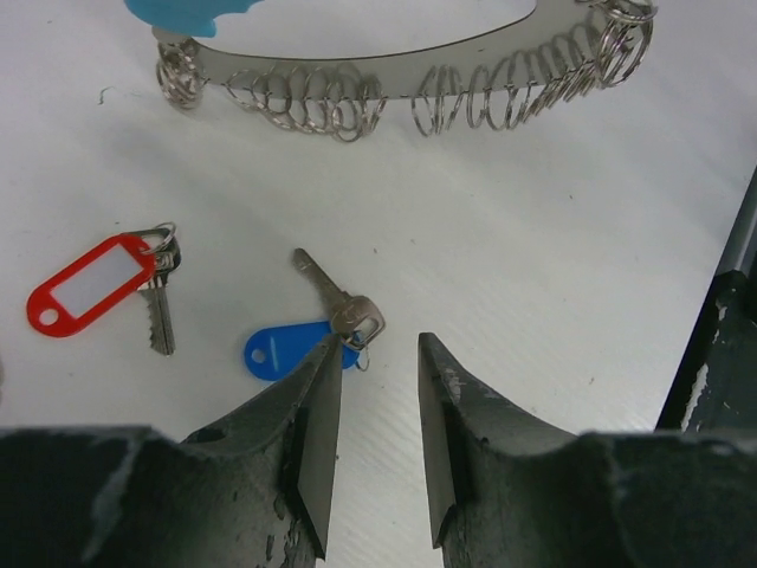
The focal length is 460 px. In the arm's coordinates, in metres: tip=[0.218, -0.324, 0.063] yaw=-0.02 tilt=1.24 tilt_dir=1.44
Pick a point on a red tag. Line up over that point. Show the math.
Red tag: at (89, 284)
Where the gripper would land: (344, 368)
Error right in the picture ≈ -0.101 m
Error up in the picture ≈ 0.027 m
Picture right, in the arm's axes = (cos(yaw), sin(yaw)) = (cos(-0.02), sin(-0.02)) = (1.000, -0.020)
Picture up, in the arm's axes = (-sin(yaw), cos(yaw)) = (0.020, 1.000)
Move = error right × picture right + error up × picture up = -0.101 × (1.000, -0.020) + 0.027 × (0.020, 1.000) = (-0.100, 0.029) m
Goal = tip + move = (0.218, -0.324) + (-0.100, 0.029) = (0.118, -0.295) m
Length of the move = √((-0.100)² + 0.029²) = 0.104 m
Already lined up (within 0.02 m)? 0.104 ≥ 0.02, so no
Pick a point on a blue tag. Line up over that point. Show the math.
Blue tag: at (275, 352)
Where the gripper would land: (344, 368)
Error right in the picture ≈ -0.029 m
Error up in the picture ≈ 0.005 m
Picture right, in the arm's axes = (cos(yaw), sin(yaw)) = (cos(-0.02), sin(-0.02)) = (1.000, -0.020)
Picture up, in the arm's axes = (-sin(yaw), cos(yaw)) = (0.020, 1.000)
Move = error right × picture right + error up × picture up = -0.029 × (1.000, -0.020) + 0.005 × (0.020, 1.000) = (-0.029, 0.006) m
Goal = tip + move = (0.218, -0.324) + (-0.029, 0.006) = (0.189, -0.318) m
Length of the move = √((-0.029)² + 0.006²) = 0.030 m
Already lined up (within 0.02 m)? 0.030 ≥ 0.02, so no
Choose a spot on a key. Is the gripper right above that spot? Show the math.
Key: at (335, 302)
Where the gripper would land: (344, 368)
Error right in the picture ≈ -0.006 m
Error up in the picture ≈ 0.029 m
Picture right, in the arm's axes = (cos(yaw), sin(yaw)) = (cos(-0.02), sin(-0.02)) = (1.000, -0.020)
Picture up, in the arm's axes = (-sin(yaw), cos(yaw)) = (0.020, 1.000)
Move = error right × picture right + error up × picture up = -0.006 × (1.000, -0.020) + 0.029 × (0.020, 1.000) = (-0.005, 0.029) m
Goal = tip + move = (0.218, -0.324) + (-0.005, 0.029) = (0.213, -0.295) m
Length of the move = √((-0.005)² + 0.029²) = 0.029 m
Lined up (within 0.02 m)? 0.029 ≥ 0.02, so no
